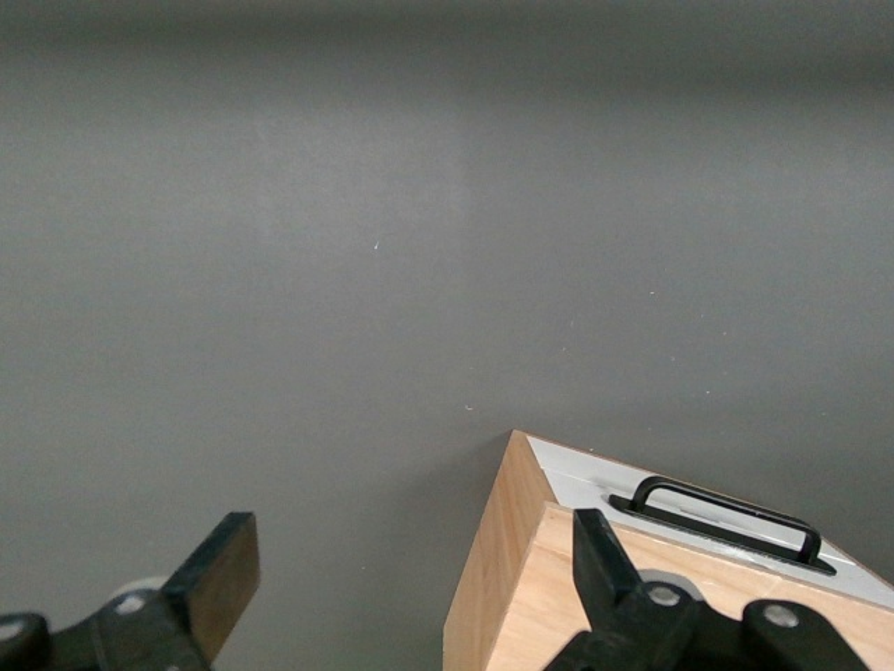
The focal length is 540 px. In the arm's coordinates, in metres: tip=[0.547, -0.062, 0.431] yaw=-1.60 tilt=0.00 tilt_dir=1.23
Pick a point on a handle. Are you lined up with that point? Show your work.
Handle: at (808, 552)
Spot straight below the gripper: (444, 363)
Offset right in the picture ≈ 0.311 m
Offset up in the picture ≈ -0.150 m
Picture right, in the arm's axes = (cos(yaw), sin(yaw)) = (cos(-1.60), sin(-1.60)) = (-0.029, -1.000)
Picture up, in the arm's axes = (-sin(yaw), cos(yaw)) = (1.000, -0.029)
Move = offset right · picture right + offset up · picture up = 0.311 · (-0.029, -1.000) + (-0.150) · (1.000, -0.029) = (-0.159, -0.307) m
New position = tip + move = (0.547, -0.062) + (-0.159, -0.307) = (0.388, -0.369) m
Distance to move = √((-0.159)² + (-0.307)²) = 0.346 m
Lined up (within 0.02 m)? 0.346 ≥ 0.02, so no
